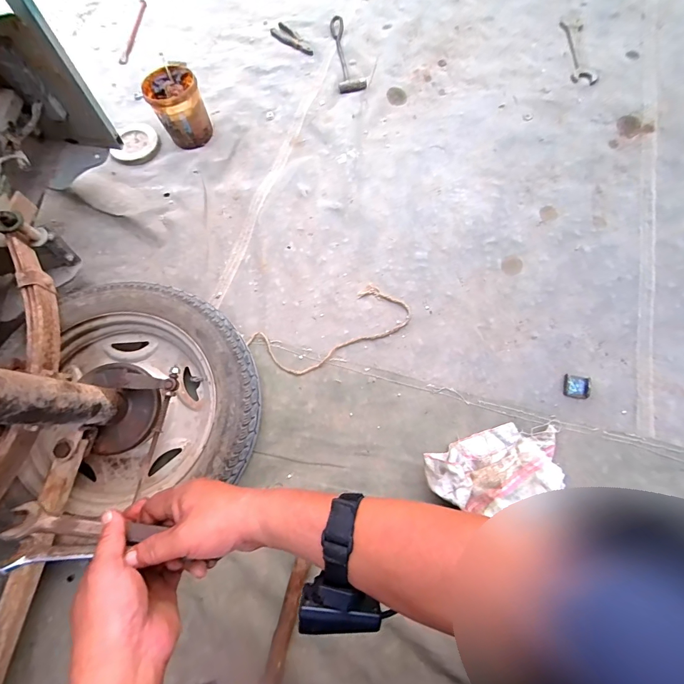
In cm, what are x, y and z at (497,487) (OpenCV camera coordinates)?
(23.3, 21.8, 54.2)

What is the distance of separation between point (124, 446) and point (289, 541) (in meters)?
0.388

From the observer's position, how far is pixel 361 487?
613 millimetres

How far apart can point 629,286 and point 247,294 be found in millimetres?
740

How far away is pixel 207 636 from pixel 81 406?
40.0 cm

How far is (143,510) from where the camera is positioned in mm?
364

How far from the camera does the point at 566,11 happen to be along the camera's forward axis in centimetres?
102.1

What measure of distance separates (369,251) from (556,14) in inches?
37.33

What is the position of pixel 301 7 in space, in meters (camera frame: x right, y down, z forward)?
(-0.120, -0.998, 1.076)

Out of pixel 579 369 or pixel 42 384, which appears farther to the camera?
pixel 579 369

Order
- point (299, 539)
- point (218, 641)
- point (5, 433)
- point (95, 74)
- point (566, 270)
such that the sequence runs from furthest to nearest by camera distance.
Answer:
point (95, 74) → point (566, 270) → point (218, 641) → point (5, 433) → point (299, 539)

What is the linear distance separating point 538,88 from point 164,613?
4.061 feet

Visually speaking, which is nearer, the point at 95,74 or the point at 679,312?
the point at 679,312

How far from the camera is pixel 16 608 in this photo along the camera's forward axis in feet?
1.460

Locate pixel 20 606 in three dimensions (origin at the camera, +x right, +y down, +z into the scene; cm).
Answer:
(-39.9, 32.8, 44.8)

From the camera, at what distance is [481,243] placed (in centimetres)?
77.1

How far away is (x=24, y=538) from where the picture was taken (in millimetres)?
341

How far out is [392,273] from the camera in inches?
29.42

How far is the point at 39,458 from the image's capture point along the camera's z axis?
577mm

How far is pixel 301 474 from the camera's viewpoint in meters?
0.619

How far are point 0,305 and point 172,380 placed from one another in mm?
414

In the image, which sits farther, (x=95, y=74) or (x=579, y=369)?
(x=95, y=74)

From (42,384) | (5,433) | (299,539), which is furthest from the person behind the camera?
(5,433)
